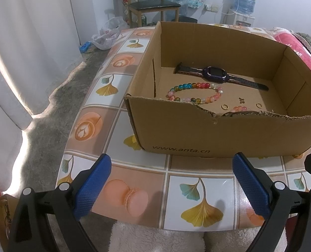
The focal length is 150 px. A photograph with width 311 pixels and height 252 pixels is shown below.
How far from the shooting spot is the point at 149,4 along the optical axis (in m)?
1.06

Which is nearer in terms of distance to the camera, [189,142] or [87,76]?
[189,142]

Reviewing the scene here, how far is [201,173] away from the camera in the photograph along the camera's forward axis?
0.20 meters

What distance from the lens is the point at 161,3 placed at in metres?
1.06

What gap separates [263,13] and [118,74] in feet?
6.97

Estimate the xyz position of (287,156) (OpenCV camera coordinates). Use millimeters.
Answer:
(228, 60, 191)

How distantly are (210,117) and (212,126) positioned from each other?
0.62 inches

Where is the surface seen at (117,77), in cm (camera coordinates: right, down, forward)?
(-8.9, -11.1, 33.2)

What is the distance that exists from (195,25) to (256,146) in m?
0.24

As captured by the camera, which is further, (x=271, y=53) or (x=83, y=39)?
(x=83, y=39)

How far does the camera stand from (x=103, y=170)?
0.10 m

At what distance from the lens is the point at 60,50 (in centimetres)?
111.4

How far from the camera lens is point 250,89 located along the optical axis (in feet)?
0.91

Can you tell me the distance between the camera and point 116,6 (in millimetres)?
1464

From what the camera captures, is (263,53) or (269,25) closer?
(263,53)

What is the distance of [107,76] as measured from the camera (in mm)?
336

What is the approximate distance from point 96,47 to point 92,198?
5.713 feet
